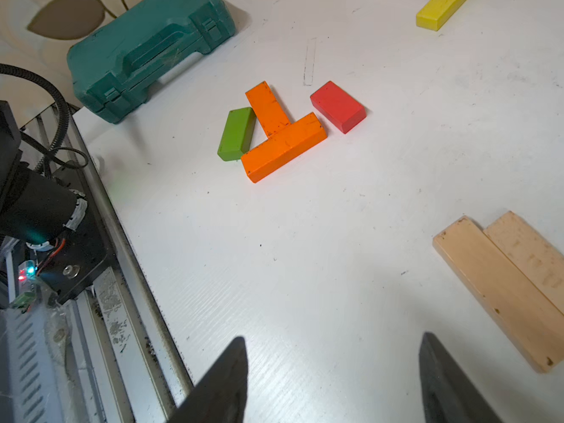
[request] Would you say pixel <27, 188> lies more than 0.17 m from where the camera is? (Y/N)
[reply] Y
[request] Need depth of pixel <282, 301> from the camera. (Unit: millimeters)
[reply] 235 mm
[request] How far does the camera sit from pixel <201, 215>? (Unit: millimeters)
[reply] 312 mm
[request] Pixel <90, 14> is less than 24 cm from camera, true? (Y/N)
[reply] N
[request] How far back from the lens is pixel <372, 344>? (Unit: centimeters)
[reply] 19.4 cm
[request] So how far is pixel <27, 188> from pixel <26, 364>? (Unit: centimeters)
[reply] 15.4 cm
